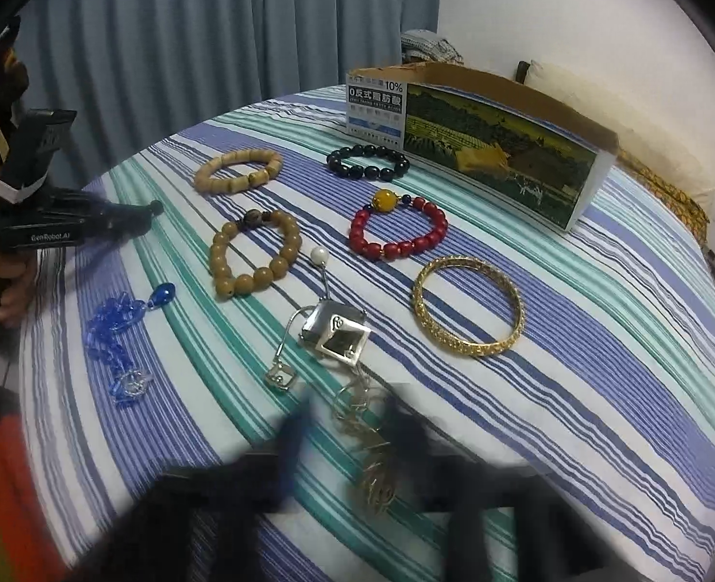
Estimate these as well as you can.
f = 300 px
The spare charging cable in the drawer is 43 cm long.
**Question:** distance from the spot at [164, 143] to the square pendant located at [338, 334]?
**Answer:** 47.0 cm

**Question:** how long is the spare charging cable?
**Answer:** 43 cm

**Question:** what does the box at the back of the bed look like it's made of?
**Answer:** Printed cardboard

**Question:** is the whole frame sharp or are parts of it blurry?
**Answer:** The middle is fairly clear, but the dark shapes along the bottom edge are very blurry.

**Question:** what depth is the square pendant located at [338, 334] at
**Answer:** 13.6 cm

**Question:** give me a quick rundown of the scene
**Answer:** Several bracelets and other pieces of jewellery are spread out on a striped cloth, with an open printed box behind them. A black gripper-like device held by a hand comes in from the left. There's a grey-blue curtain in the background.

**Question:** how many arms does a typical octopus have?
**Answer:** Eight

